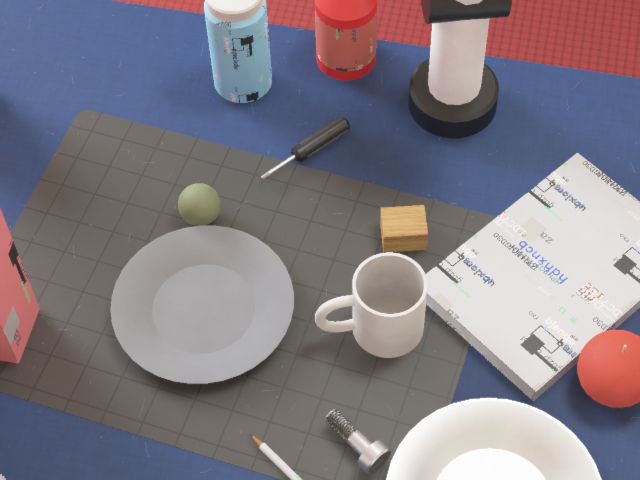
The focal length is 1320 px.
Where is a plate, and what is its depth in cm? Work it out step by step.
Location: (202, 304)
Opposite edges: (111, 305), (293, 305)
Apparent size = 293 - 111 = 182 px
Physical size ≈ 17.4 cm
Depth = focal length * physical size / apparent size = 1320 * 17.4 / 182 = 126.2 cm
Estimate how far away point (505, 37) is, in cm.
255.7
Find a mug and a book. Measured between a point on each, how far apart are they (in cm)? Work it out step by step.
Mug: pixel (386, 294), depth ≈ 127.0 cm
Book: pixel (544, 276), depth ≈ 126.2 cm
Gap in the image plane ≈ 15.2 cm
Depth gap = 127.0 - 126.2 = 0.8 cm
Total distance = sqrt(gap in the image plane^2 + depth gap^2) = sqrt(15.2^2 + 0.8^2) = 15.2 cm
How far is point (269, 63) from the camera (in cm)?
139.1
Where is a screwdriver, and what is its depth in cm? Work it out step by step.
Location: (315, 142)
Opposite edges: (261, 178), (347, 121)
Apparent size = sqrt((347 - 261)^2 + (178 - 121)^2) = 103 px
Physical size ≈ 11.0 cm
Depth = focal length * physical size / apparent size = 1320 * 11.0 / 103 = 141.0 cm
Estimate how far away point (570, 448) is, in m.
1.166
